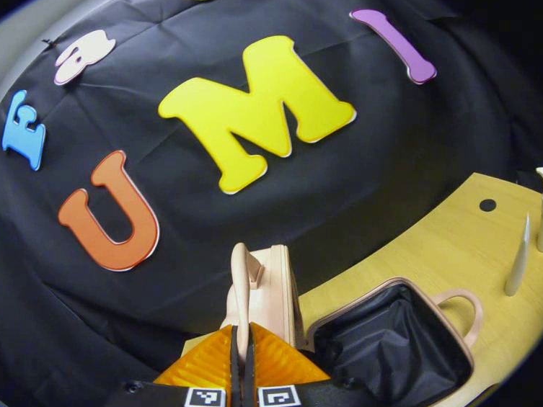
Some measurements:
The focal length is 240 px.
- The surface at [316, 136] is how far from the camera? Roughly is fine.
- 45 cm
- Which is closer to where the photo was taken from, the surface at [299, 364] or the surface at [399, 249]?
- the surface at [299, 364]
- If I'm looking through this camera, how far away is the surface at [60, 180]? Roughly is fine.
- 42 cm
- Which one is closer to the lens, the surface at [349, 344] or the surface at [253, 72], in this image?
- the surface at [349, 344]
